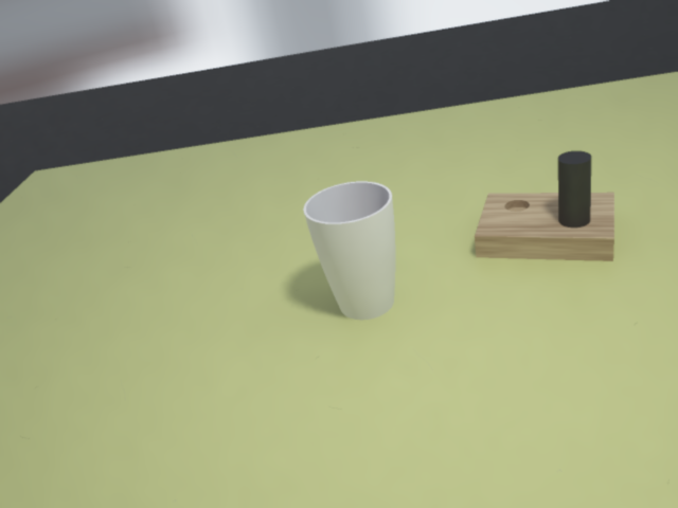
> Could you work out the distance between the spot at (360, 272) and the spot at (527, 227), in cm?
14.3
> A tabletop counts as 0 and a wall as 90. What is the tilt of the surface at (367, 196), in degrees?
87
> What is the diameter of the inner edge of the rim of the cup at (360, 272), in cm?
5.7
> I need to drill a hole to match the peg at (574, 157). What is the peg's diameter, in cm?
2.3
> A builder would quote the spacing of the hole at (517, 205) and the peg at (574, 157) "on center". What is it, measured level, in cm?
5.0
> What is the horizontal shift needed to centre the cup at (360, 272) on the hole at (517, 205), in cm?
14.7
